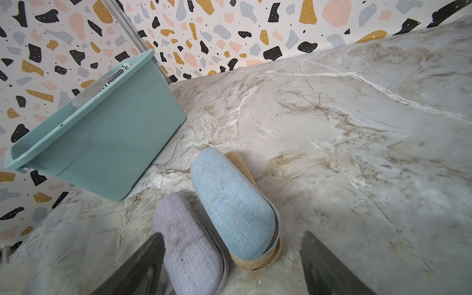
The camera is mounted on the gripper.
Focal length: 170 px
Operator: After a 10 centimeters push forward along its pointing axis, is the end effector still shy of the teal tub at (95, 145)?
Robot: yes
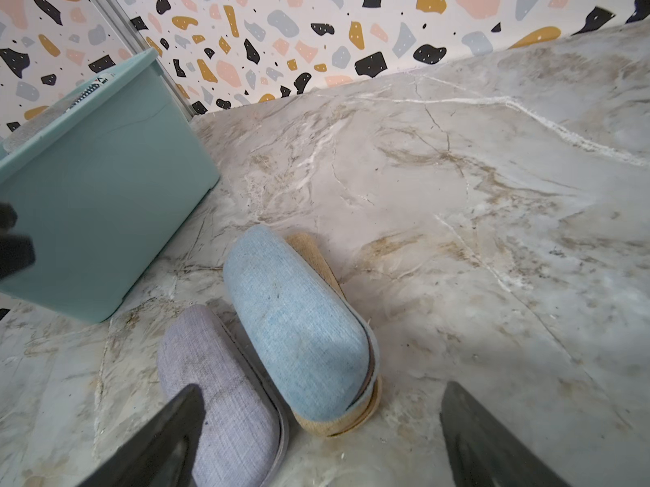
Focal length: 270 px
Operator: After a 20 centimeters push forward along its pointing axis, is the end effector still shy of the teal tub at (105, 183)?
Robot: yes
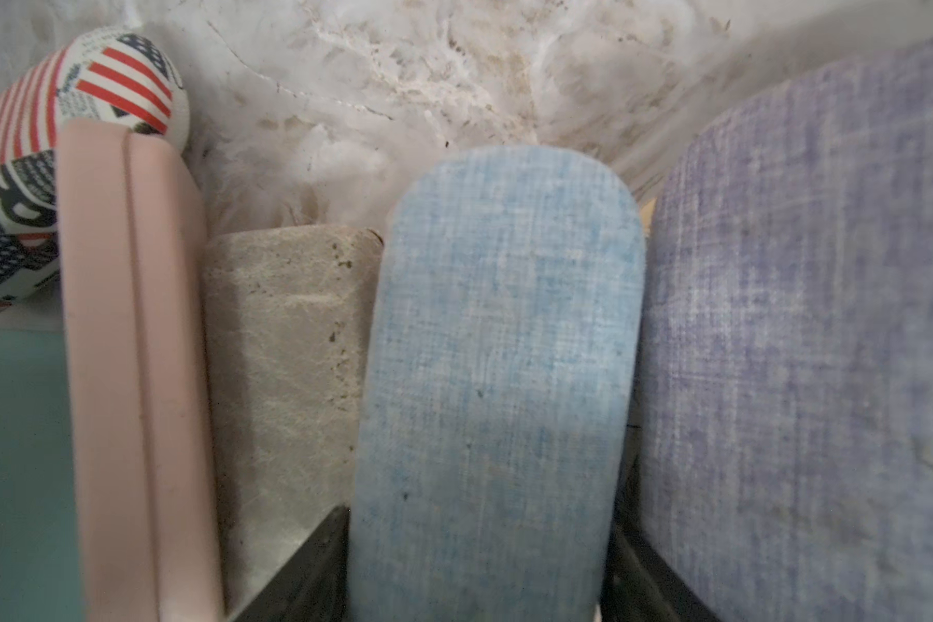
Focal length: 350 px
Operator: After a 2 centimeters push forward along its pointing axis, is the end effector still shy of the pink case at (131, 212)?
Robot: yes
